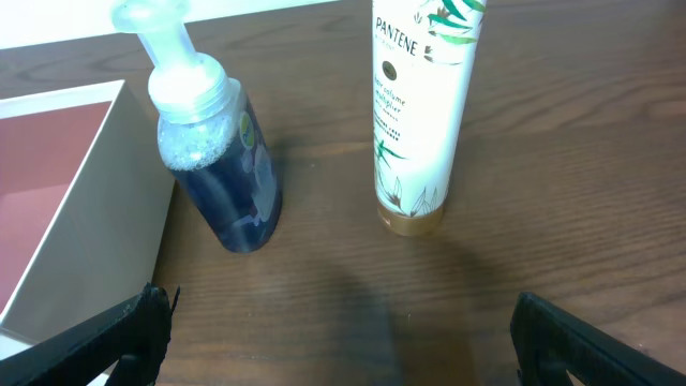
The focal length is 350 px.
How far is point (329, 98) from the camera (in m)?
0.37
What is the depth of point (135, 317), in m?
0.08
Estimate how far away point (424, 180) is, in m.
0.20
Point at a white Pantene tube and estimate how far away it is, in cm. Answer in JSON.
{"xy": [424, 32], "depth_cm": 13.8}
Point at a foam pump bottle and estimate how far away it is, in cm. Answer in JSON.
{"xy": [210, 139], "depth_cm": 18.9}
